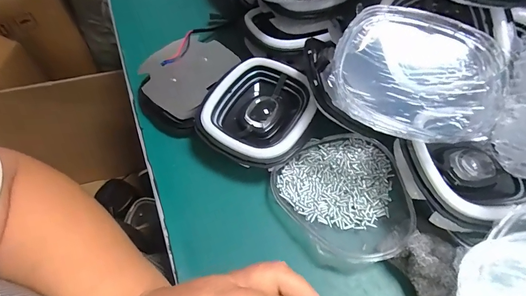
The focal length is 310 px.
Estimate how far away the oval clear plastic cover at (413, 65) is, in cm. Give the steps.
Edge pixels: (324, 75), (505, 75)
Actual size ≈ 17.2 cm
Apparent size = 505 − 324 = 181 px
Distance = focal length × actual size / apparent size = 310 × 17.2 / 181 = 29.5 cm
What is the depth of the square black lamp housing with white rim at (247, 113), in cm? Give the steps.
Edge pixels: (287, 65), (234, 160)
Actual size ≈ 13.1 cm
Apparent size = √((287 − 234)² + (160 − 65)²) = 109 px
Distance = focal length × actual size / apparent size = 310 × 13.1 / 109 = 37.3 cm
